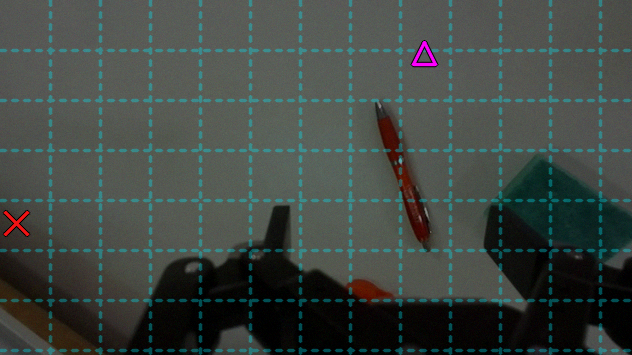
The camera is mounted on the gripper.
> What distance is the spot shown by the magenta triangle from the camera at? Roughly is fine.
approximately 29 cm
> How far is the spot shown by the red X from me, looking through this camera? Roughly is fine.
approximately 57 cm
